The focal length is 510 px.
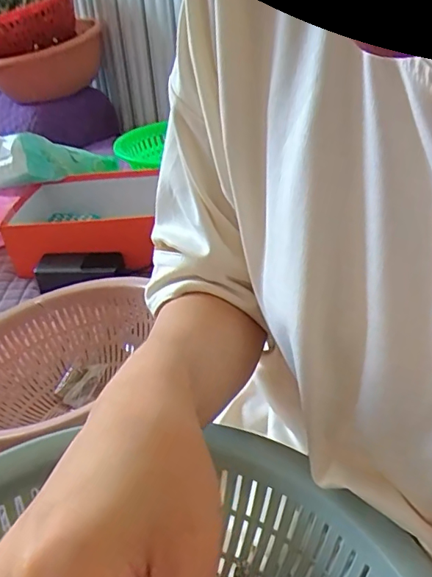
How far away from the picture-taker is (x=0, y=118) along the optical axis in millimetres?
1383

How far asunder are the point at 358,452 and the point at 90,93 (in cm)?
143.8

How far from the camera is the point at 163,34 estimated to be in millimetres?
1297

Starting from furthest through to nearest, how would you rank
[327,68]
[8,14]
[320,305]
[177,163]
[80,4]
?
[80,4] → [8,14] → [177,163] → [320,305] → [327,68]

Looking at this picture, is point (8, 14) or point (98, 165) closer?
point (98, 165)

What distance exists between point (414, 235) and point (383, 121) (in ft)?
0.15

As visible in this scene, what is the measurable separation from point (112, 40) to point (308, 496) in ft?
4.53

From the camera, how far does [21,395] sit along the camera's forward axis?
626 mm

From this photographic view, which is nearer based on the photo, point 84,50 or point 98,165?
point 98,165

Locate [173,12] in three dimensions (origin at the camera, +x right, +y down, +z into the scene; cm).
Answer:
(-10.2, -64.9, 124.7)

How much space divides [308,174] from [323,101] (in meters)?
0.03

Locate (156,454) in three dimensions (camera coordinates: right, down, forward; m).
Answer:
(-0.018, 0.049, 0.150)

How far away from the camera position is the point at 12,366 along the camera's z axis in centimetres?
63.8

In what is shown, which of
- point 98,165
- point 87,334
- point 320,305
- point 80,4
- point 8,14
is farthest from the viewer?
point 80,4

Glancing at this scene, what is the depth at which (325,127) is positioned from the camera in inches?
8.68

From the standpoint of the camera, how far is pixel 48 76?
4.467ft

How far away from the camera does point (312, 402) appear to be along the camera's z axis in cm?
25.5

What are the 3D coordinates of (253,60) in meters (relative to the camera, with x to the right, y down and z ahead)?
(0.017, -0.105, 0.243)

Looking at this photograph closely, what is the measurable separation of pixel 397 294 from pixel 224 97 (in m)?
0.12

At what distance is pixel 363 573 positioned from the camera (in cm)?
27.1

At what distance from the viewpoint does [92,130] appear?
4.748 feet

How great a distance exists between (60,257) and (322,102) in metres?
0.63

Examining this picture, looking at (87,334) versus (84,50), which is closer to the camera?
(87,334)
